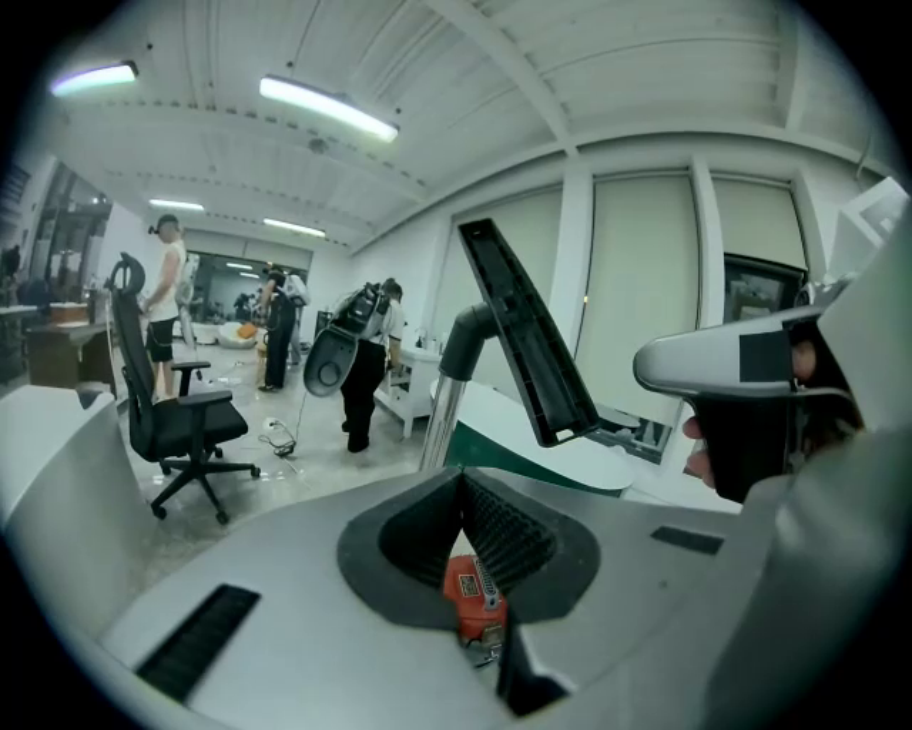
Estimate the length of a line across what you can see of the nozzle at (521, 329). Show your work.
True span ≈ 4.7 cm
Endpoints: (499, 338), (551, 318)
Apparent span = √((551 - 499)² + (338 - 318)²) = 56 px
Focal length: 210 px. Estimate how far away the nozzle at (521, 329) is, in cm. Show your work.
Depth = focal length × true span / apparent span = 210 × 4.7 / 56 = 17.6 cm
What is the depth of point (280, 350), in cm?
215.6
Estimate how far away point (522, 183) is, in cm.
173.4
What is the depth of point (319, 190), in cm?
252.5
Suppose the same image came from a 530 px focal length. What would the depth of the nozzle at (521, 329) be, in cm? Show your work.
Depth = focal length × true span / apparent span = 530 × 4.7 / 56 = 44.5 cm
